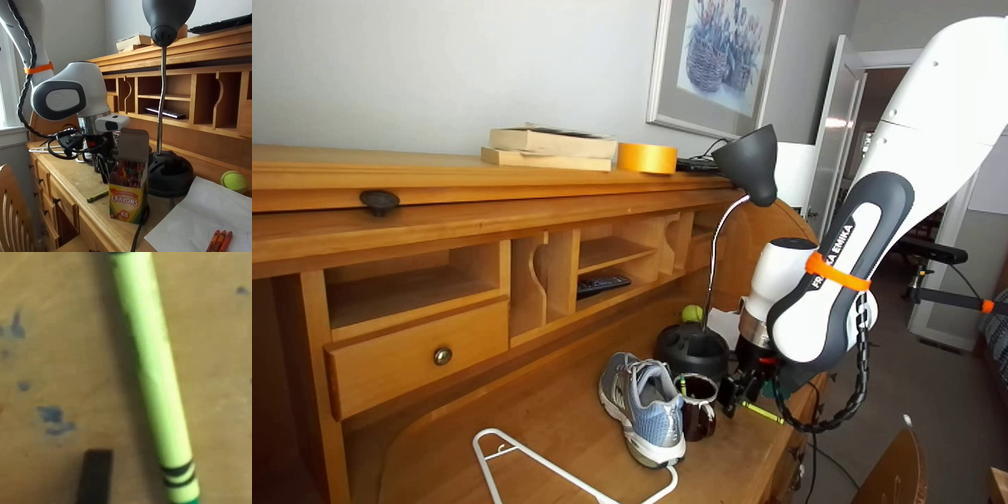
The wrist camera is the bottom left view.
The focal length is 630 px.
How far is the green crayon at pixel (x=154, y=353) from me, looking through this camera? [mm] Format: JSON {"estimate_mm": 142}
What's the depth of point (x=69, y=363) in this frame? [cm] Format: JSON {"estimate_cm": 15.3}
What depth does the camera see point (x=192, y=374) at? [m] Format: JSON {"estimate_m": 0.152}
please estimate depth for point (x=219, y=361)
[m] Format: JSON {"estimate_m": 0.150}
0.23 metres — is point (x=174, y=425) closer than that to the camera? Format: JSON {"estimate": true}
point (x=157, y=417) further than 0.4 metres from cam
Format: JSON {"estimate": false}
